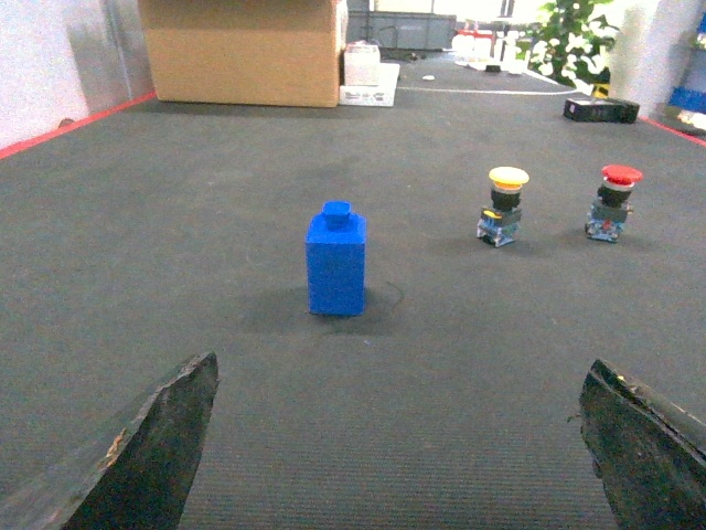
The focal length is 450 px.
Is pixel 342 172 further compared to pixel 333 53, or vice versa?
pixel 333 53

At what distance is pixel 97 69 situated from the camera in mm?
1039

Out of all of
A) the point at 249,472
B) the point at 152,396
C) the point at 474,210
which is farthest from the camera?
the point at 474,210

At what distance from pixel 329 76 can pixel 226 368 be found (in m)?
0.935

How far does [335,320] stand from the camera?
374 millimetres

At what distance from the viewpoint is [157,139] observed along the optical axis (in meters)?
0.846

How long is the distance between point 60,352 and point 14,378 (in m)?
0.031

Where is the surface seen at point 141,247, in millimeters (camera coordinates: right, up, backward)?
(-239, 31, -477)

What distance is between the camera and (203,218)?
545 mm

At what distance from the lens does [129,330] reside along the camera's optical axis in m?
0.360

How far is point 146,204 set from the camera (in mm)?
581

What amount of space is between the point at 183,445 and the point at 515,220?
18.00 inches

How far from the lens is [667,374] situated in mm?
330

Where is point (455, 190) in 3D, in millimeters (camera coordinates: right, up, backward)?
(131, 124, -643)

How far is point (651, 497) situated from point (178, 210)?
578 millimetres

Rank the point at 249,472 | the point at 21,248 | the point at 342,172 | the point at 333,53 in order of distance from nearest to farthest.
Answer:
1. the point at 249,472
2. the point at 21,248
3. the point at 342,172
4. the point at 333,53

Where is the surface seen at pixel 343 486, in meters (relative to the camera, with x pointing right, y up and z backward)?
(-0.012, -0.120, -0.254)

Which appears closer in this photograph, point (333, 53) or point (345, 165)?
point (345, 165)

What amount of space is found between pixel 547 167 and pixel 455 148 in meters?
0.174

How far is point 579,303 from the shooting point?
1.331 ft

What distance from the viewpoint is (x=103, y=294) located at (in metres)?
0.403

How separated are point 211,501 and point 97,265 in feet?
0.997

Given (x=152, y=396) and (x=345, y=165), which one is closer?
(x=152, y=396)
